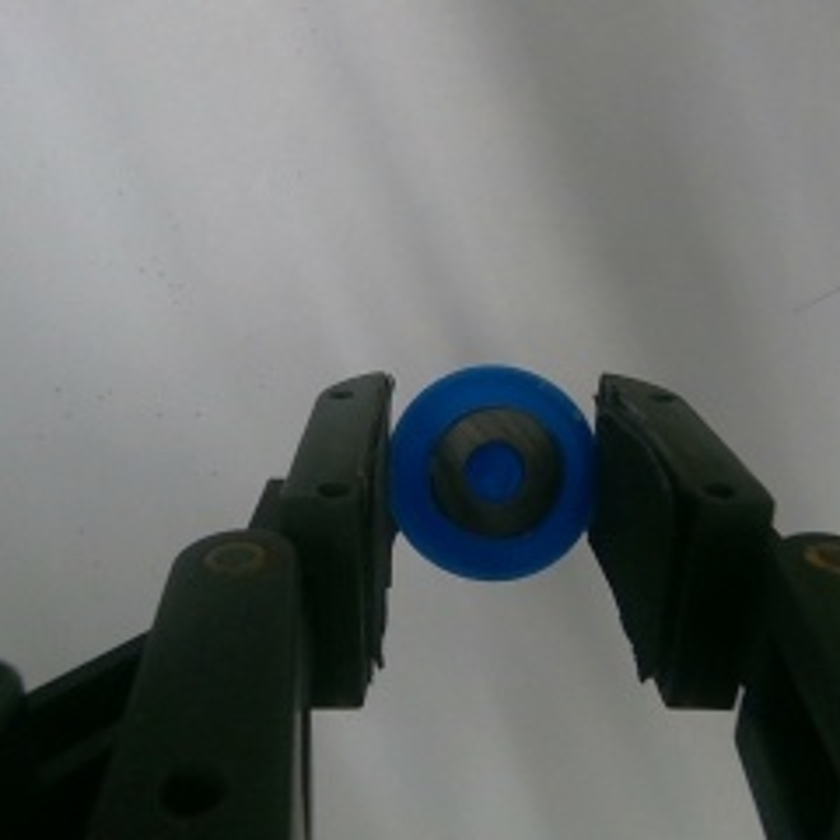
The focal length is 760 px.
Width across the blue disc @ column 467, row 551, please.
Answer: 2.4 centimeters
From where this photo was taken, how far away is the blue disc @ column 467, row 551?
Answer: 9.0 centimeters
